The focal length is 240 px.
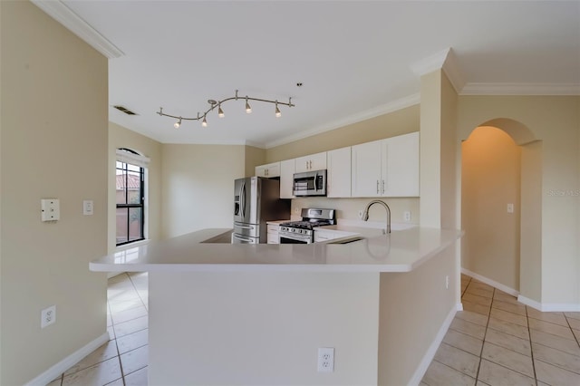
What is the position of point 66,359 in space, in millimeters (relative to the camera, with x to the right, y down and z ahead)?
(-1590, 1184, 1729)

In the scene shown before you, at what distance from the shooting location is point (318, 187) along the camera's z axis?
12.3 feet

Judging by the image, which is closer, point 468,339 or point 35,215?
point 35,215

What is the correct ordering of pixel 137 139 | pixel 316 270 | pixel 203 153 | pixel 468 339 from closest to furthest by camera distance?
pixel 316 270 → pixel 468 339 → pixel 137 139 → pixel 203 153

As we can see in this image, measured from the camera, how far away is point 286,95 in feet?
9.66

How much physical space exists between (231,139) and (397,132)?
3.24 m

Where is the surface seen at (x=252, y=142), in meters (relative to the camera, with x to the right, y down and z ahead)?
(-0.81, -1.09, 5.24)

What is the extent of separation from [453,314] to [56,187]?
367cm

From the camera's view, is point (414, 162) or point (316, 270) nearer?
point (316, 270)

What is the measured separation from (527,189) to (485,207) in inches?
29.5

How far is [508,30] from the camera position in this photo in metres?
1.80

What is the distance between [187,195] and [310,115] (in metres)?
3.10

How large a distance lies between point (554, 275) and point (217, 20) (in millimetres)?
4190

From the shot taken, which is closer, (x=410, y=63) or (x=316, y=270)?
(x=316, y=270)

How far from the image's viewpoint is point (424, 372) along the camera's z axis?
1719 millimetres

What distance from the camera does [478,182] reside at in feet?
12.2

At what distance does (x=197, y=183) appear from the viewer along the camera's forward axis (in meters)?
5.10

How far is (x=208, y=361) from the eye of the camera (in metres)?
1.23

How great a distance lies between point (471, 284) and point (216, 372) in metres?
3.81

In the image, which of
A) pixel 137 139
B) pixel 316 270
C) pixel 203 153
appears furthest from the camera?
pixel 203 153

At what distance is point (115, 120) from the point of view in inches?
150

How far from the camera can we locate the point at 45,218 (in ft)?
5.21

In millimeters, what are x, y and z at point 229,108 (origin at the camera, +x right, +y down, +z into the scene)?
(-845, -1189, 3406)
